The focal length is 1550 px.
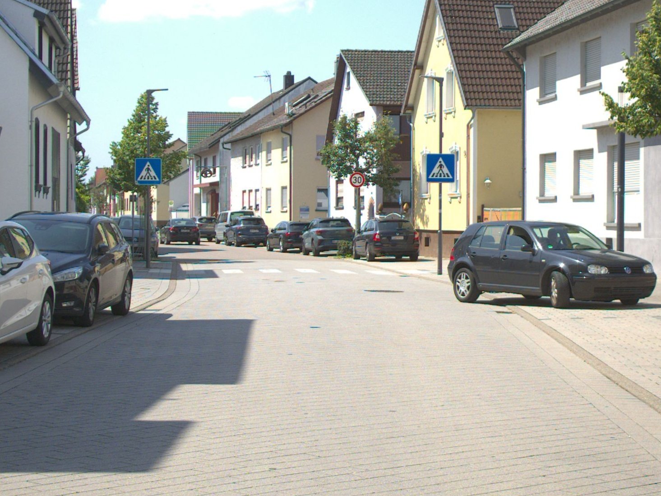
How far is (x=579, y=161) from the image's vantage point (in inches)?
1702

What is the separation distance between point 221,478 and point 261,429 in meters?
1.99

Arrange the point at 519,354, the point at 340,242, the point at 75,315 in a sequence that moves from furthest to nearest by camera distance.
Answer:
the point at 340,242 > the point at 75,315 > the point at 519,354

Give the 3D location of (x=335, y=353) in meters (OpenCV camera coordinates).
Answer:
(0.06, 1.15, 17.03)

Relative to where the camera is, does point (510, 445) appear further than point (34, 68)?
No

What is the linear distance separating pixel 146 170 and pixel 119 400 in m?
31.3

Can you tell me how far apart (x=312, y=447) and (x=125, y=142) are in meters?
42.2

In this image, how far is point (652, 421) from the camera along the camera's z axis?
39.5 ft

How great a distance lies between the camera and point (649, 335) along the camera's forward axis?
19.8 meters

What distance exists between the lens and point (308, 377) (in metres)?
14.5

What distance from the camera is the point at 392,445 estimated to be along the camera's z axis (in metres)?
10.3

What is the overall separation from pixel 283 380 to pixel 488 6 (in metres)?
42.3

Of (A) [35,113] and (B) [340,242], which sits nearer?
(A) [35,113]

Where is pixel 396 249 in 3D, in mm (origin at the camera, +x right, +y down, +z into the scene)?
(2217, 45, 51874)

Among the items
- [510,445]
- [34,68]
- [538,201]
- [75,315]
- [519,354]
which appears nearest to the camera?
[510,445]

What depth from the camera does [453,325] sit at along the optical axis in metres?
21.7

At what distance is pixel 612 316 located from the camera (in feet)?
76.8

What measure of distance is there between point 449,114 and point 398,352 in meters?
39.5

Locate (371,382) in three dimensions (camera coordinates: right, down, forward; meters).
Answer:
(0.38, 1.23, 14.13)

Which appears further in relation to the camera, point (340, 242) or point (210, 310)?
point (340, 242)

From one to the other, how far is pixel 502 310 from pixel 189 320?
610 centimetres

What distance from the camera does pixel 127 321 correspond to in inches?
870

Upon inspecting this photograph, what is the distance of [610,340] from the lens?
1921cm
